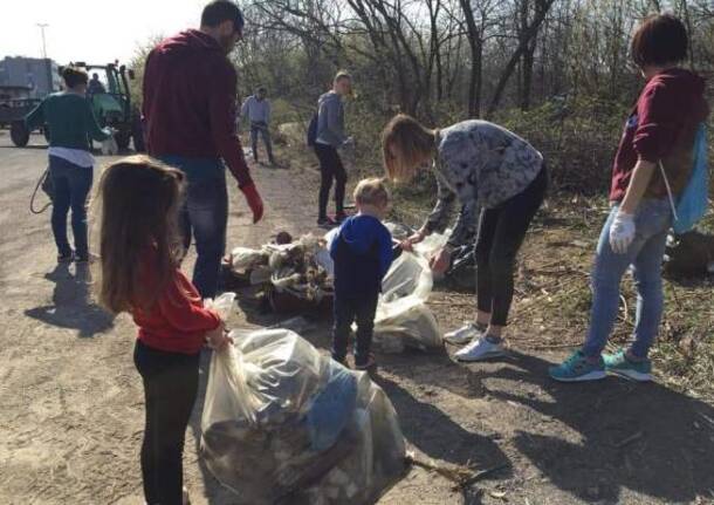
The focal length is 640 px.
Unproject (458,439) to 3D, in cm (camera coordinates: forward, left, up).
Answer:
(288, -46, -85)

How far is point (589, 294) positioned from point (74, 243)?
15.4 ft

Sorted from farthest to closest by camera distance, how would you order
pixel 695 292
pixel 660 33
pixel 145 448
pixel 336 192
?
1. pixel 336 192
2. pixel 695 292
3. pixel 660 33
4. pixel 145 448

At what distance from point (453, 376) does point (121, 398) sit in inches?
69.3

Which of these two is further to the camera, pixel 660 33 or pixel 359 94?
pixel 359 94

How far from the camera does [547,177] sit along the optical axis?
3482 millimetres

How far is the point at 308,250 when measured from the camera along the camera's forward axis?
15.6 ft

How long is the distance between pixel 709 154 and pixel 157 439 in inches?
231

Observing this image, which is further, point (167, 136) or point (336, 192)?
point (336, 192)

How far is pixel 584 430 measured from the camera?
2.93m

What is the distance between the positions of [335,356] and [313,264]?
1.31m

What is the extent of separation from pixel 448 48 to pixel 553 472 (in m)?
12.1

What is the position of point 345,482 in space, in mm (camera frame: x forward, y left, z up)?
(2244, 39, -808)

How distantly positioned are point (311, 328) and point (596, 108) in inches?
239

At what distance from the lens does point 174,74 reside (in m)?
3.32

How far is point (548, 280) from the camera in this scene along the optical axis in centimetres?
498

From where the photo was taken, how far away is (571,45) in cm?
1020

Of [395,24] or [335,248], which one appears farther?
[395,24]

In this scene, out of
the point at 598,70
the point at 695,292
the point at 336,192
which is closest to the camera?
the point at 695,292

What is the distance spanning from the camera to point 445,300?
4852 mm

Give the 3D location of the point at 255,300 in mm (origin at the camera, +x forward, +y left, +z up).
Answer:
(4676, 743, -352)

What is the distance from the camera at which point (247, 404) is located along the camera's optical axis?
223 centimetres

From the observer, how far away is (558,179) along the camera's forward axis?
776cm
